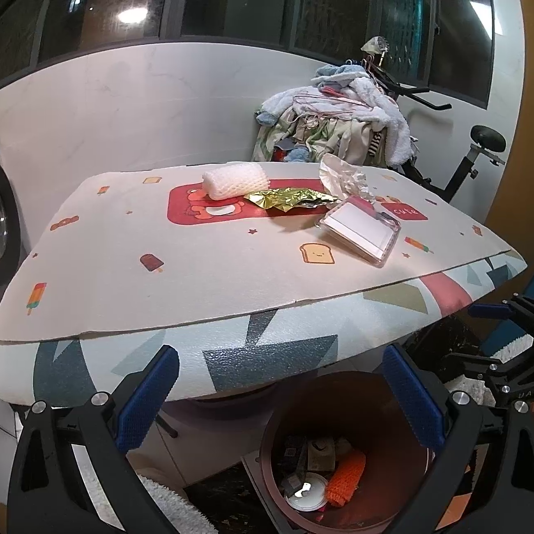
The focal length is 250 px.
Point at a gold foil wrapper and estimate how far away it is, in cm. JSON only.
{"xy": [284, 199], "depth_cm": 36.3}
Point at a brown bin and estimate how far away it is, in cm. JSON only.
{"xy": [354, 405], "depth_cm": 38.8}
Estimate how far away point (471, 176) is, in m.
0.93
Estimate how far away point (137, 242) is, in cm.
29.5
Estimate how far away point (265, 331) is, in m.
0.22
